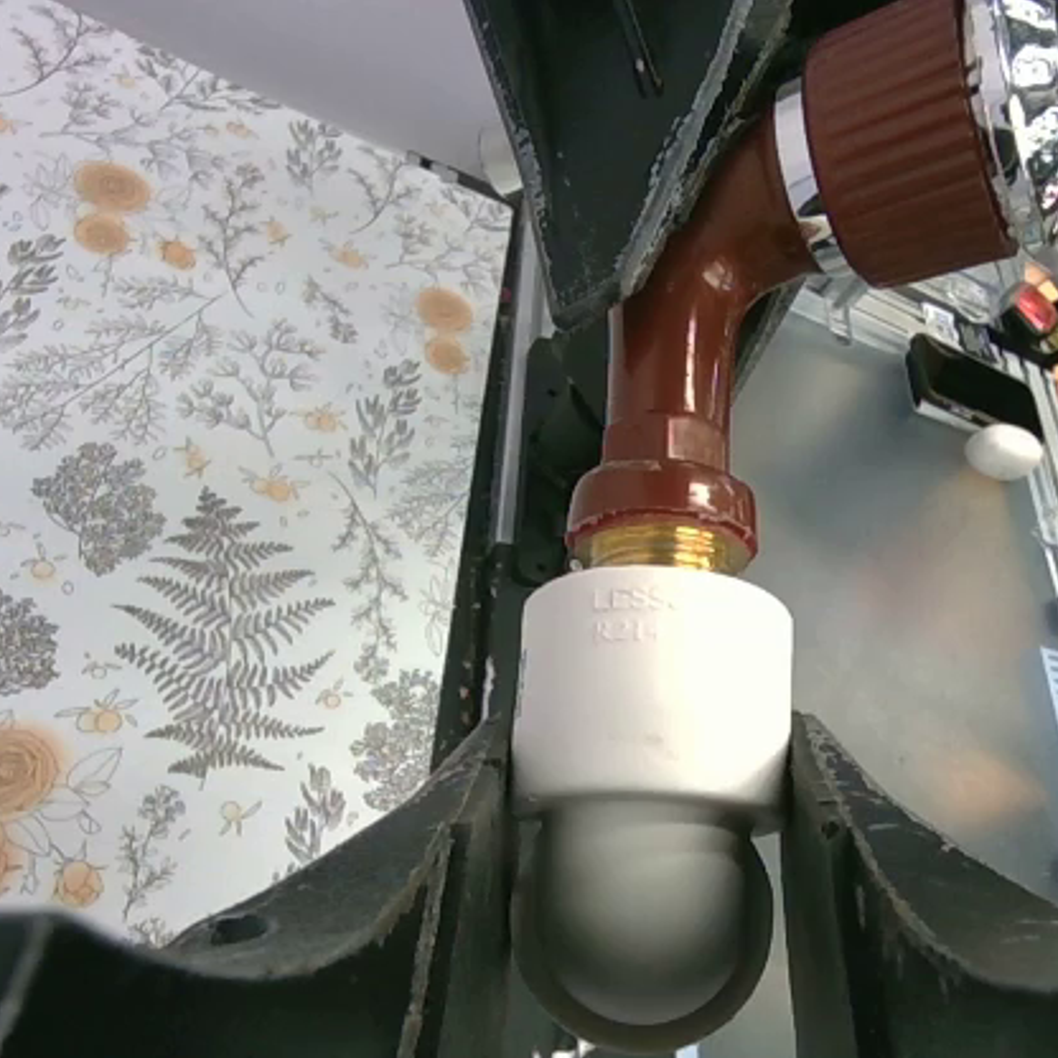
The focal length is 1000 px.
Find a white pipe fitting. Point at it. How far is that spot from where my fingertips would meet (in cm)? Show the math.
Where the fingertips would meet: pixel (655, 742), depth ≈ 14.9 cm
White pipe fitting: pixel (649, 733), depth ≈ 12.3 cm
Forward = object depth - fingertip depth = 12.3 - 14.9 = -2.6 cm
Right of the fingertips ≈ 0.0 cm
Down from the fingertips ≈ -0.4 cm
Total distance = sqrt(forward^2 + right^2 + down^2) = sqrt((-2.6)^2 + 0.0^2 + (-0.4)^2) = 2.6 cm
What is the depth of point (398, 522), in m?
0.57
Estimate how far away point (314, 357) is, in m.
0.59
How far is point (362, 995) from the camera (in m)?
0.06
